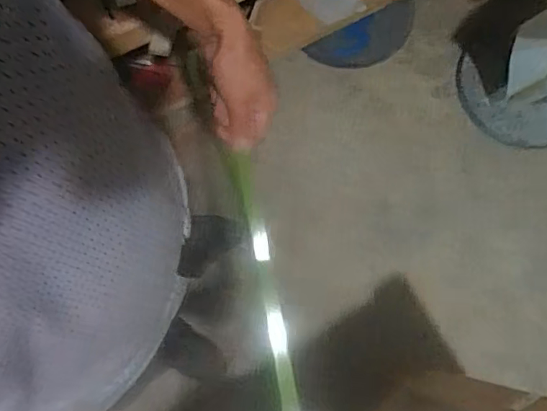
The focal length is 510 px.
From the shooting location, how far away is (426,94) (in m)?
1.555

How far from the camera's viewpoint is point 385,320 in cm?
148.0

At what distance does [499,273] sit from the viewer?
1.479 metres

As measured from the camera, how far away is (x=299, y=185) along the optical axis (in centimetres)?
153.8

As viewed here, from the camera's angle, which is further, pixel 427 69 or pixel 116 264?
pixel 427 69

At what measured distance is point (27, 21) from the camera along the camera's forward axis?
0.811 ft

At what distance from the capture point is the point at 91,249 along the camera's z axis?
32.0cm

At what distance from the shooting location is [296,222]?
1537 mm

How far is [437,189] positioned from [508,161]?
0.233 meters

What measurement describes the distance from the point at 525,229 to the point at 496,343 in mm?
332

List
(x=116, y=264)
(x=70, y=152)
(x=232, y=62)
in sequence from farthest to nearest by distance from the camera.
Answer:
1. (x=232, y=62)
2. (x=116, y=264)
3. (x=70, y=152)

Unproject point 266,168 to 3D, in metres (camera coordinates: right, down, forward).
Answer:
(-0.020, -0.113, 1.520)

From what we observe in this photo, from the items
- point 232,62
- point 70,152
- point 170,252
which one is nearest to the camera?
point 70,152

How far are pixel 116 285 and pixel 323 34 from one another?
1.257 meters

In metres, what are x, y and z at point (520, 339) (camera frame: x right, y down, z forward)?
(0.673, 0.361, 1.431)

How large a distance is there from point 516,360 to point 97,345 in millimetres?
1338

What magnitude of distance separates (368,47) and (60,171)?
136.5 cm

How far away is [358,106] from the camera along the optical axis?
5.054 feet

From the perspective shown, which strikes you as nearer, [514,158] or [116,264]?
[116,264]

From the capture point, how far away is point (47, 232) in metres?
0.280

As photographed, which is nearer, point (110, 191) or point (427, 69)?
point (110, 191)

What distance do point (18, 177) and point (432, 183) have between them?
4.648ft

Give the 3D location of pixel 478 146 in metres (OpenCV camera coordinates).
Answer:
(0.626, -0.183, 1.543)
